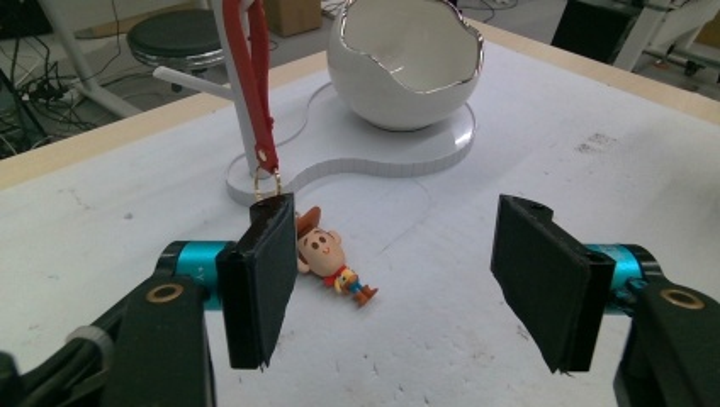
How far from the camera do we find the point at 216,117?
0.37 metres

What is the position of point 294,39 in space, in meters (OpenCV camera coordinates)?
(-0.378, -0.943, 2.116)

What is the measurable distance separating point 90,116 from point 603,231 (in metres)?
1.79

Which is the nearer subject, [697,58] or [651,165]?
[651,165]

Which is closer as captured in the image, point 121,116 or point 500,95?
point 500,95

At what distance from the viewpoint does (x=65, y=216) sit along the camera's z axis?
0.27 metres

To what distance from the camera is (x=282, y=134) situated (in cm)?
33.1

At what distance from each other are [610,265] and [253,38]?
205 mm

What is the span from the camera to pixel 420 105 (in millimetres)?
294

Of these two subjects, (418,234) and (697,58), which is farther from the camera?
(697,58)

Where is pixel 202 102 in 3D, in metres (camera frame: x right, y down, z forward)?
(-0.179, -0.115, 0.419)

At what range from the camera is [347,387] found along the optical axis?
0.19 meters

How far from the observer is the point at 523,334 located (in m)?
0.22

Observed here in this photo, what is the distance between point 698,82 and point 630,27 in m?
0.63

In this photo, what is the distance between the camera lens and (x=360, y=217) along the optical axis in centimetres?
28.0

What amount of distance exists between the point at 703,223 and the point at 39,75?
212.0 centimetres

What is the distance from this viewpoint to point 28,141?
4.259 feet
